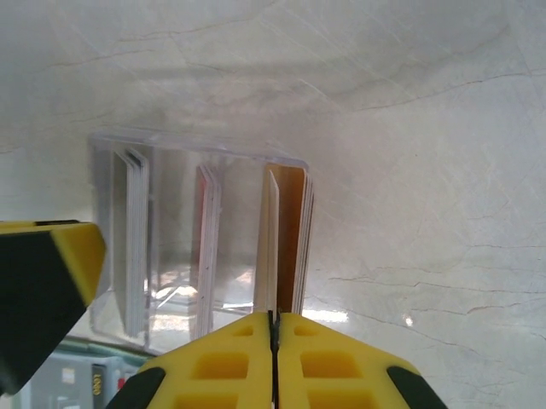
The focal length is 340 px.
Which one is more in the foreground, the point at (208, 310) or the point at (330, 32)? Answer: The point at (330, 32).
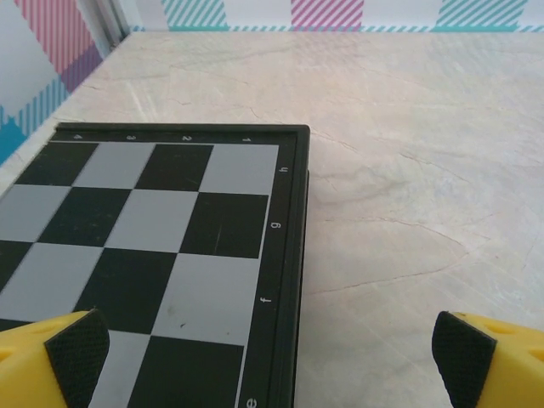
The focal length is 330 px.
Which one is more in the foreground, the point at (513, 233) or the point at (72, 377)? Answer: The point at (72, 377).
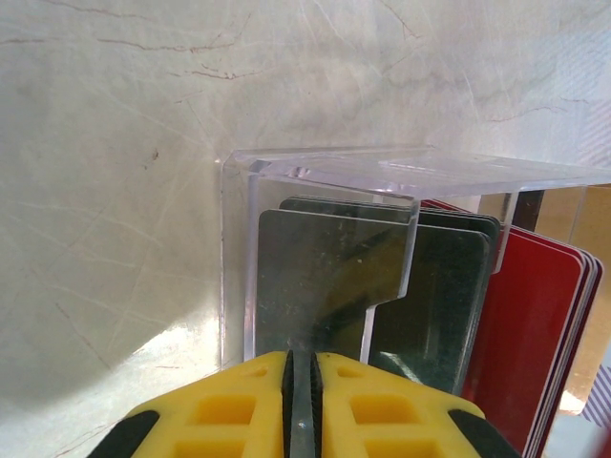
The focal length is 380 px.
Which one is more in the foreground, the point at (553, 294) or the point at (560, 132)? Answer: The point at (553, 294).
